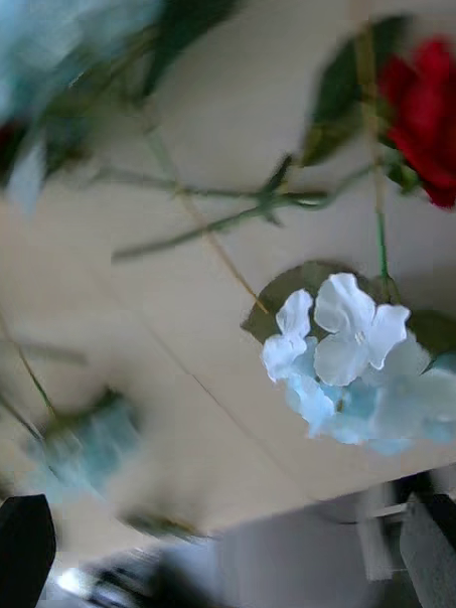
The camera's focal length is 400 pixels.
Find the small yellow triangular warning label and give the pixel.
small yellow triangular warning label not found
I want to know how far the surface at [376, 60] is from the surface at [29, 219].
30.8 cm
